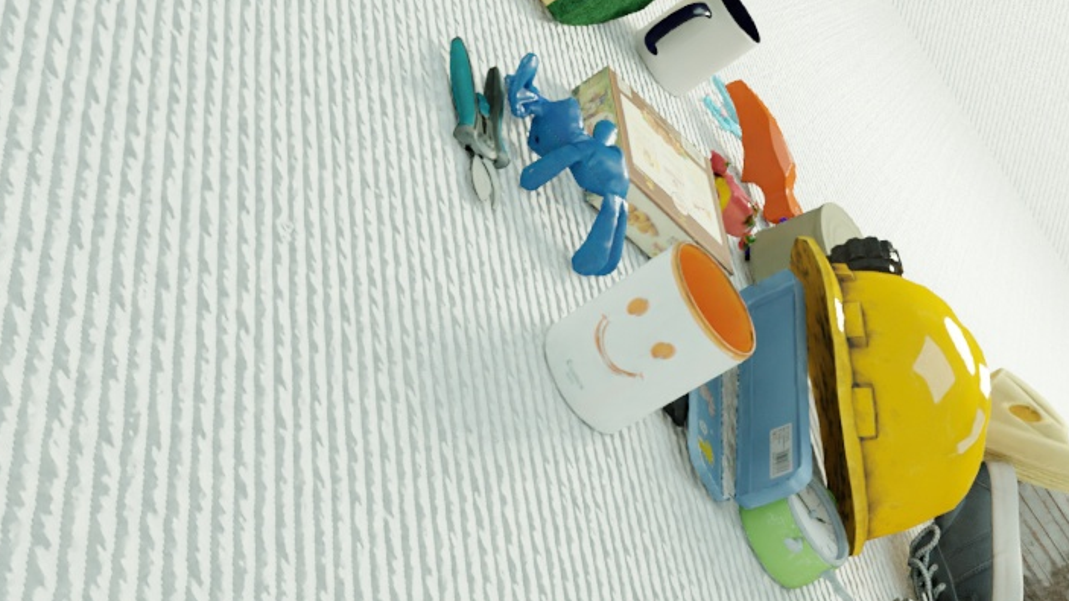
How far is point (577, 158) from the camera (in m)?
0.941
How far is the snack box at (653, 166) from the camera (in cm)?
112.1
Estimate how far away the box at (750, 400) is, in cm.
100.0
